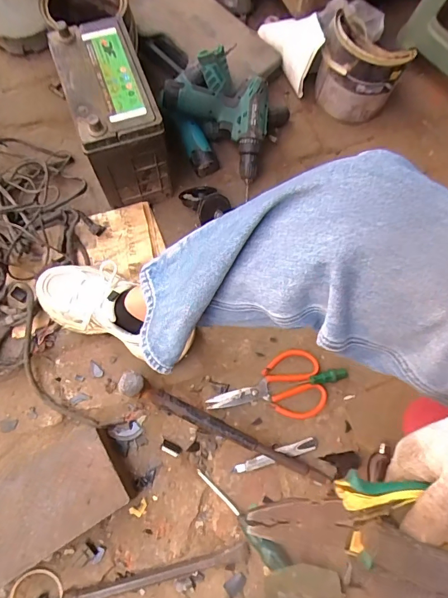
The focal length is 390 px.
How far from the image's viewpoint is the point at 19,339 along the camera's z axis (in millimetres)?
649

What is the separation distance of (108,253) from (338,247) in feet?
1.65

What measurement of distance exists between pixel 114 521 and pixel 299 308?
472 mm

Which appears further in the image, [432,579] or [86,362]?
[86,362]

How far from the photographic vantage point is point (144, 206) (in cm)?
69.2

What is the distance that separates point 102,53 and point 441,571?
0.69 metres

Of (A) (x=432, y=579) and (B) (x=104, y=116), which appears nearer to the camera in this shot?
(A) (x=432, y=579)

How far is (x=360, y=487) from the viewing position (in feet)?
0.96

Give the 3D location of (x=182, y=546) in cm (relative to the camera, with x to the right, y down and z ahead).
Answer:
(-6.2, 37.1, 59.0)

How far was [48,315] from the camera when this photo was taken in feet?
2.13

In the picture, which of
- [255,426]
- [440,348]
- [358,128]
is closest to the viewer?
[440,348]

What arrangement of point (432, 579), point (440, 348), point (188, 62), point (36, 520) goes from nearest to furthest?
point (432, 579)
point (440, 348)
point (36, 520)
point (188, 62)

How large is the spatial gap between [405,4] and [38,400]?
1130 mm

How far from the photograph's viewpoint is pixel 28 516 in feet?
1.75

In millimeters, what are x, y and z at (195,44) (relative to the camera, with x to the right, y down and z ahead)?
(-51, -458, 708)

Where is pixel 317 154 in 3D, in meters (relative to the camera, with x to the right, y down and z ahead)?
(0.187, -0.289, 0.785)

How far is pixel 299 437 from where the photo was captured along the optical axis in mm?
645

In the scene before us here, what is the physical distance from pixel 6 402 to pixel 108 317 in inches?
9.46

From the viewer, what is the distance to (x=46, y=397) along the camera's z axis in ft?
2.04

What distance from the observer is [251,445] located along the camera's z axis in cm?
60.2

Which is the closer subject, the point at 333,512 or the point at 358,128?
the point at 333,512

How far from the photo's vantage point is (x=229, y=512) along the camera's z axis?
1.983 feet

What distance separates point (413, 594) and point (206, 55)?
72.0 cm
